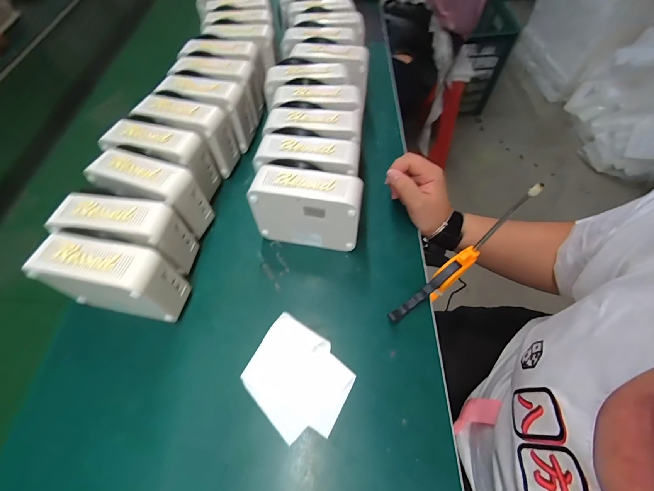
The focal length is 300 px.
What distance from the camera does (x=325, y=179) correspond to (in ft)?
1.088

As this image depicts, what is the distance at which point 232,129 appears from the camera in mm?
441

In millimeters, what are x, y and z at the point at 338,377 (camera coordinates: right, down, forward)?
(12, 139, 316)

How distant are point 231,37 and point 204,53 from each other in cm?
6.0

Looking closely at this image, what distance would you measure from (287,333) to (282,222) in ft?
0.432

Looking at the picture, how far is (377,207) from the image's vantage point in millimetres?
420

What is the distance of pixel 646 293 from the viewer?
0.676ft

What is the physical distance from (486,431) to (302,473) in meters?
0.255

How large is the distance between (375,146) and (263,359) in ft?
1.171

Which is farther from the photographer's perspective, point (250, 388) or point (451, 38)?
point (451, 38)

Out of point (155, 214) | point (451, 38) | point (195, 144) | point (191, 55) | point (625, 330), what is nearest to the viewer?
point (625, 330)

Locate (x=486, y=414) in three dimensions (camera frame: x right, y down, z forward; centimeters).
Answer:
(20.8, 22.1, 39.2)

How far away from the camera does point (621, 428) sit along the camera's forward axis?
0.086 metres

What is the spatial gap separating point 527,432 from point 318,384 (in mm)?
192

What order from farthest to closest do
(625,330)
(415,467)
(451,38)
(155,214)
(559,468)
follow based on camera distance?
(451,38)
(155,214)
(415,467)
(559,468)
(625,330)

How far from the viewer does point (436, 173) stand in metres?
0.381

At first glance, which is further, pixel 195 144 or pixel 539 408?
pixel 195 144

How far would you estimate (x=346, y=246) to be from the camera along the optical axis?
384 mm

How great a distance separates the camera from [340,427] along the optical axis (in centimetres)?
29.6

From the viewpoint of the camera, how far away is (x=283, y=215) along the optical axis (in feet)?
1.175

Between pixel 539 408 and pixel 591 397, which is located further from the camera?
pixel 539 408

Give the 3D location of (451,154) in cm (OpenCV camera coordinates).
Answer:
(60.0, -43.8, 145.2)

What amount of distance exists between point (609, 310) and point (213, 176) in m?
0.455
